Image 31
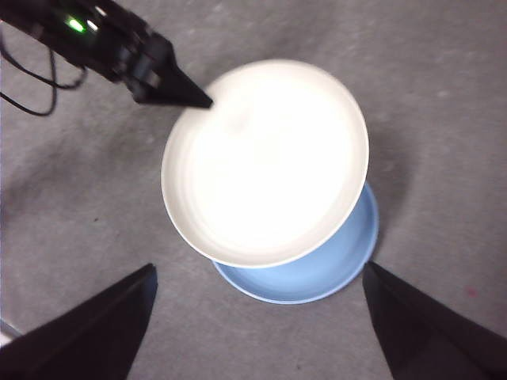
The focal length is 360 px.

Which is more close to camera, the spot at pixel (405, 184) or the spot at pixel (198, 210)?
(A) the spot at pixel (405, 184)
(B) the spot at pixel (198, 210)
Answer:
(B) the spot at pixel (198, 210)
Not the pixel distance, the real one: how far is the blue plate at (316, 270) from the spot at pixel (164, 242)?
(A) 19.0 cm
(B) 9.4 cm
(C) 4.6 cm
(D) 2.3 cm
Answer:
(A) 19.0 cm
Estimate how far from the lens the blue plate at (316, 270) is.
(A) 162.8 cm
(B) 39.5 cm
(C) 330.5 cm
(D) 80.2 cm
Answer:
(B) 39.5 cm
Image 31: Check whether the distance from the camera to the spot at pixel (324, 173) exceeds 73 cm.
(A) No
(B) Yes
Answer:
(A) No
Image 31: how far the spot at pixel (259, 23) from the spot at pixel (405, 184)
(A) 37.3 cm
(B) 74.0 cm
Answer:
(A) 37.3 cm
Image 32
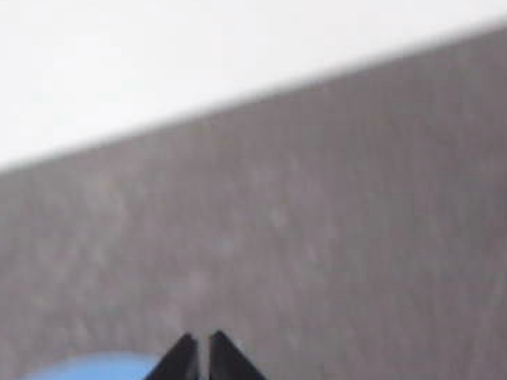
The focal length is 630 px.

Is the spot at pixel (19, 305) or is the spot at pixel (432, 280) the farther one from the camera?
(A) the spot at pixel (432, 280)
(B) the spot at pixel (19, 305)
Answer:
(B) the spot at pixel (19, 305)
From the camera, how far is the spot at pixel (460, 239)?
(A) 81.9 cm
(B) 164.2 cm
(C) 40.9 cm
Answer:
(C) 40.9 cm
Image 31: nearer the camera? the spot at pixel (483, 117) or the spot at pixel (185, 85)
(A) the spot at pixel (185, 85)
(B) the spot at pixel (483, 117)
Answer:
(A) the spot at pixel (185, 85)
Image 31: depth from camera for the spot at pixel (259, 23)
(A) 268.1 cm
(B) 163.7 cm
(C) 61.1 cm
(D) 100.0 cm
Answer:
(C) 61.1 cm
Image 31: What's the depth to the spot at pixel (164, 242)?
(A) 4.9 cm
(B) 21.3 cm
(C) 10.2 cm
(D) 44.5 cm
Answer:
(D) 44.5 cm
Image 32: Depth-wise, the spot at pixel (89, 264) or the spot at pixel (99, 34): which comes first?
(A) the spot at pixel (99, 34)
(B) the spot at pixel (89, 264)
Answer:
(B) the spot at pixel (89, 264)
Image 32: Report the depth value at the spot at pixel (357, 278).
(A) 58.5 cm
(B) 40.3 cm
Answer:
(B) 40.3 cm
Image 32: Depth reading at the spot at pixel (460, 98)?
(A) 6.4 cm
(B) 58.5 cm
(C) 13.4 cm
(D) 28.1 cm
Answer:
(B) 58.5 cm
